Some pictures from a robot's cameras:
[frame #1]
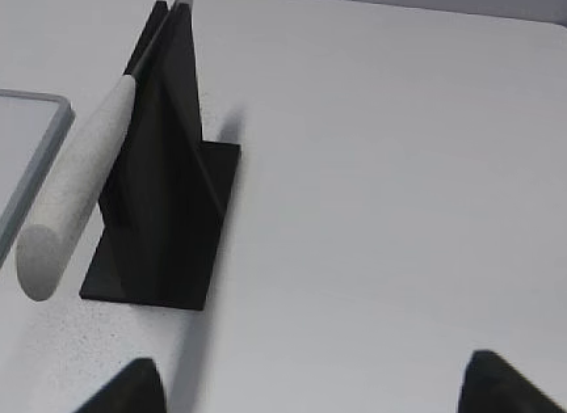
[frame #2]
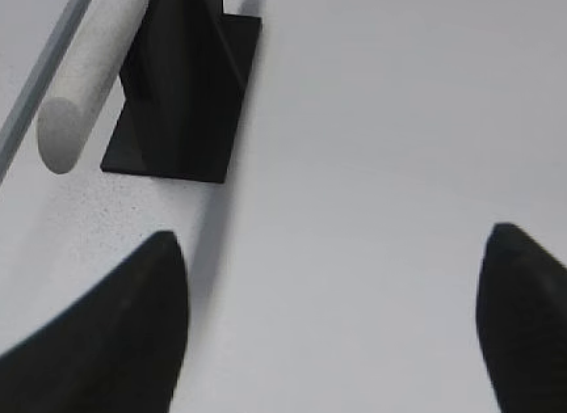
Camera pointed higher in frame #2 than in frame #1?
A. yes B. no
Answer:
B
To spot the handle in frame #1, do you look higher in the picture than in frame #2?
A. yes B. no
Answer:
B
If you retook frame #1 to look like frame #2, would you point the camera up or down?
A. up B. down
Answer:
B
